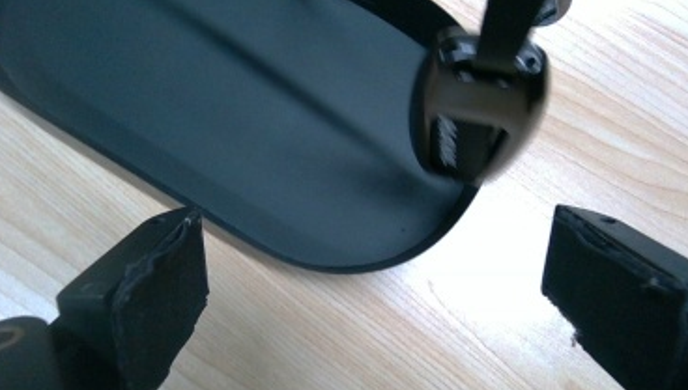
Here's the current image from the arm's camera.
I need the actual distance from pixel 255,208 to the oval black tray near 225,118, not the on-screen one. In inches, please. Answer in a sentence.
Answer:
The real-world distance between pixel 255,208 and the oval black tray near 225,118 is approximately 2.1 inches.
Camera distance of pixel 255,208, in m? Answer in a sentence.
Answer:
In camera coordinates, pixel 255,208 has a depth of 0.218 meters.
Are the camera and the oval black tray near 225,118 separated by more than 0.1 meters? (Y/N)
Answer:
Y.
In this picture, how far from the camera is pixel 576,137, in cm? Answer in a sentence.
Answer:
The depth of pixel 576,137 is 23.6 centimeters.
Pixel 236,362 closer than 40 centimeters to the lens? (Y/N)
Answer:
Y.
